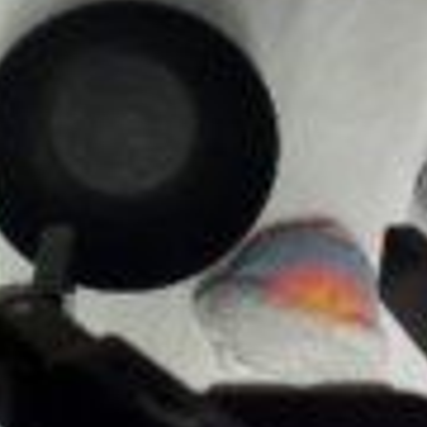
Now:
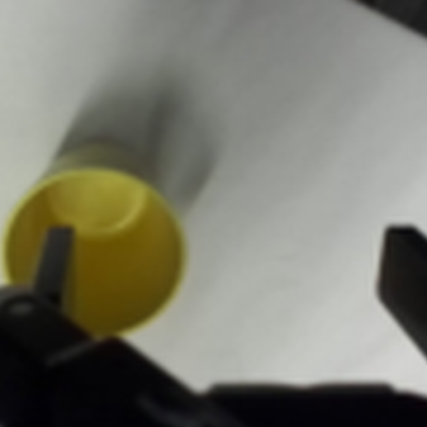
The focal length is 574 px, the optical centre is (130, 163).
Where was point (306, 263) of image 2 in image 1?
out of view
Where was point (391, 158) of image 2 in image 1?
out of view
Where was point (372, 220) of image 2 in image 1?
out of view
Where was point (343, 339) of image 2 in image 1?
out of view
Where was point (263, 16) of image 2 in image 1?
out of view
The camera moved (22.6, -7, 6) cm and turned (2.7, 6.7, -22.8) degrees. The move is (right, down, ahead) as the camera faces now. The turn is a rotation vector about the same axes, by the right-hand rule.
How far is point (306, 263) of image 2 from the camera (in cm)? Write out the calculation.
Same point in image 1: out of view, so can't triangulate
Depth: about 32.9 cm
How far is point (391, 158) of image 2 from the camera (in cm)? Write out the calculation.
Same point in image 1: out of view, so can't triangulate
Depth: about 31.3 cm
